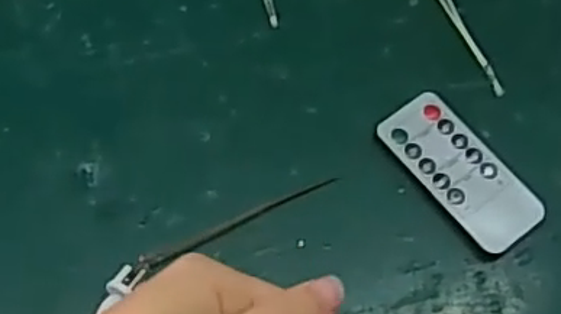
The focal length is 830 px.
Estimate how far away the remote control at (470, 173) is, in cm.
39.5
